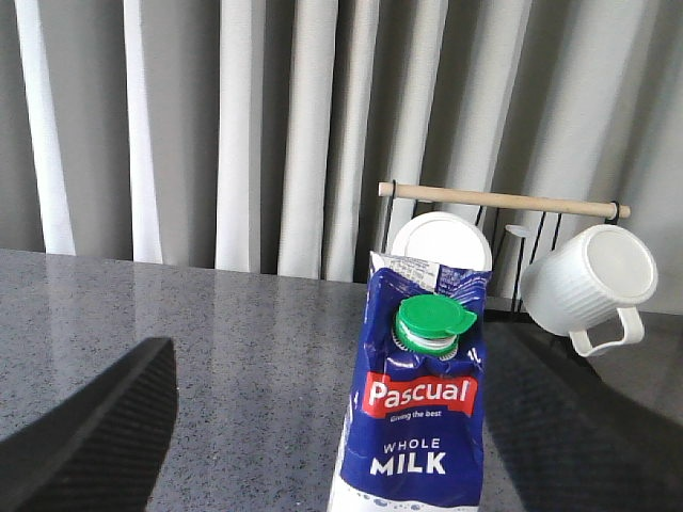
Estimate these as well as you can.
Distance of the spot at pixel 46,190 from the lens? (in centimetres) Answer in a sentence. The camera's distance to the spot at pixel 46,190 comes out to 65.7 centimetres.
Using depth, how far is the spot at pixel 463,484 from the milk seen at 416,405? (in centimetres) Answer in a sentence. The straight-line distance between the spot at pixel 463,484 and the milk seen at 416,405 is 4.5 centimetres.
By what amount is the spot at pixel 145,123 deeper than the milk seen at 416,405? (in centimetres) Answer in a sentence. The offset in depth of the spot at pixel 145,123 relative to the milk seen at 416,405 is 37.4 centimetres.
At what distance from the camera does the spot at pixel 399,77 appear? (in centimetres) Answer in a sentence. The range from the camera to the spot at pixel 399,77 is 57.6 centimetres.
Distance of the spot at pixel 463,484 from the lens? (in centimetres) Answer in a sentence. The spot at pixel 463,484 appears at a camera distance of 24.3 centimetres.
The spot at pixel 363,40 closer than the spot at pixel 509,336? Nope
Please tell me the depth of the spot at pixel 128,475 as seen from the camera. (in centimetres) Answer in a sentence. From the viewpoint of this photo, the spot at pixel 128,475 is 8.1 centimetres away.
